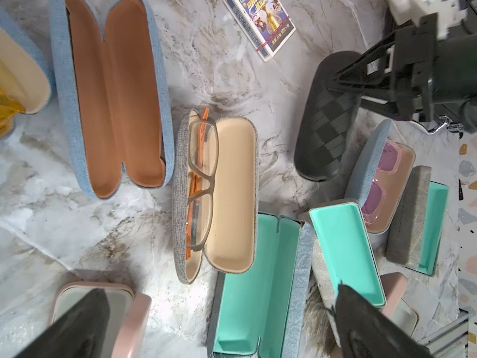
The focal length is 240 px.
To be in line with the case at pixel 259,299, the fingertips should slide 5 centimetres right.
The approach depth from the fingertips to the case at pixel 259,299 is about 13 centimetres.
